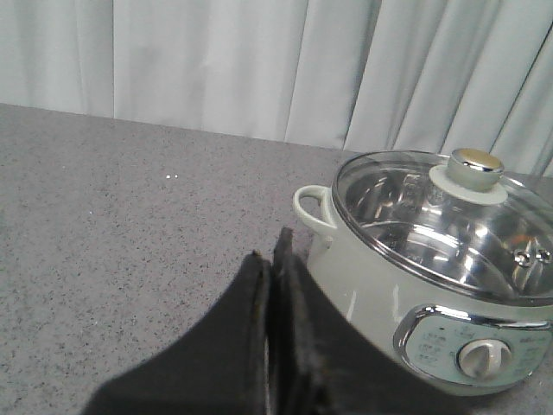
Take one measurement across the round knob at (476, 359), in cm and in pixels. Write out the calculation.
Physical size ≈ 4.0 cm
Opposite edges: (458, 359), (510, 359)
Size in the image = 510 − 458 = 52 px
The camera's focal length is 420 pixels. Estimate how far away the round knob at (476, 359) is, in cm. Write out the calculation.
Distance from the camera = focal length × physical size / size in the image = 420 × 4.0 / 52 = 32.3 cm
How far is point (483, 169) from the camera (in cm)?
37.1
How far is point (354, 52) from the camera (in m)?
0.722
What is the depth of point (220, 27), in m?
0.707
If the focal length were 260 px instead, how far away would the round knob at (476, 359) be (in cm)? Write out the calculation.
Distance from the camera = focal length × physical size / size in the image = 260 × 4.0 / 52 = 20.0 cm
